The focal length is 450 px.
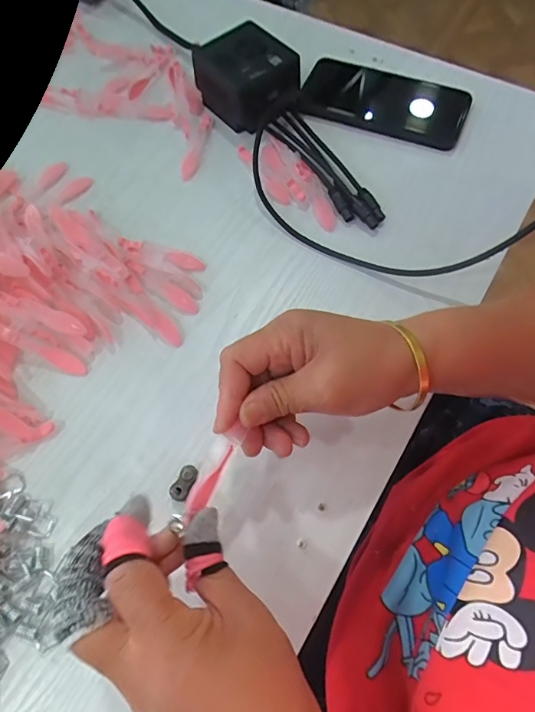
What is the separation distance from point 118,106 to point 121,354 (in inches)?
10.80

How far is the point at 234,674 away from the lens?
19.1 centimetres

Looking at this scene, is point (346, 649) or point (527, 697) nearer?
point (527, 697)

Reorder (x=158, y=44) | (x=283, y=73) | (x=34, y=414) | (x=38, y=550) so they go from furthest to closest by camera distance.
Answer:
(x=158, y=44) → (x=283, y=73) → (x=34, y=414) → (x=38, y=550)

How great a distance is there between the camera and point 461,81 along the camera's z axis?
0.454 metres

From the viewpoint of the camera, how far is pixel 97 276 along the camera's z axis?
35.8cm

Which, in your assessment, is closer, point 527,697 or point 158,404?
point 527,697

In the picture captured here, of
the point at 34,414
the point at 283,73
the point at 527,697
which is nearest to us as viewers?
the point at 527,697

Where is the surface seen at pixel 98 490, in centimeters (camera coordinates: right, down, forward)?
(-11.5, 9.2, 30.8)

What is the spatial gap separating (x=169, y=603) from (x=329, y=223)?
31.0 cm

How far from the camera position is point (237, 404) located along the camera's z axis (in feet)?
0.813

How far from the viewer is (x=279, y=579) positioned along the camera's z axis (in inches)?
11.00

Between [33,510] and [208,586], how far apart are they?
0.153m

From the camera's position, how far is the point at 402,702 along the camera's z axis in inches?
11.60

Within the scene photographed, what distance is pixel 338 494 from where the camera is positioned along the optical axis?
0.301 meters

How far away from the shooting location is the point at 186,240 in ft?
1.284

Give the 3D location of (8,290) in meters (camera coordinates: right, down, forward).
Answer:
(-0.206, -0.052, 0.359)

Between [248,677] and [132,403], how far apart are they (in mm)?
194

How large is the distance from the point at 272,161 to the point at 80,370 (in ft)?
0.801

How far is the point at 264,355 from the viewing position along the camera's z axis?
0.246 m

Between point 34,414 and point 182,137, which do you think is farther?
point 182,137

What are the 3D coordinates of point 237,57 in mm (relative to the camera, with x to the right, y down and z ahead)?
(-27, -270, 409)

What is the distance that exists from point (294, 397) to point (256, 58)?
0.335 meters
